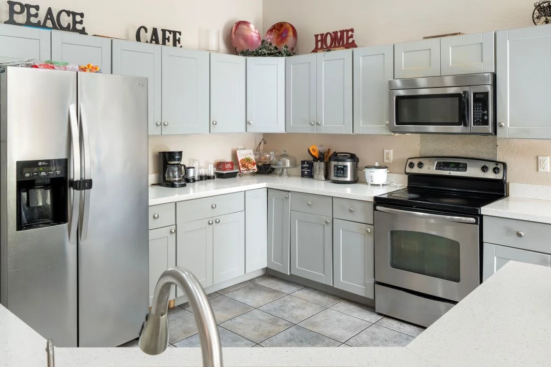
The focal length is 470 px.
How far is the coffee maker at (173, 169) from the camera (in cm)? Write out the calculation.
Opposite edges: (172, 150), (172, 187)
Physical size ≈ 31.0 cm
Apparent size = 187 - 150 = 37 px
Distance = focal length × physical size / apparent size = 470 × 31.0 / 37 = 393.8 cm
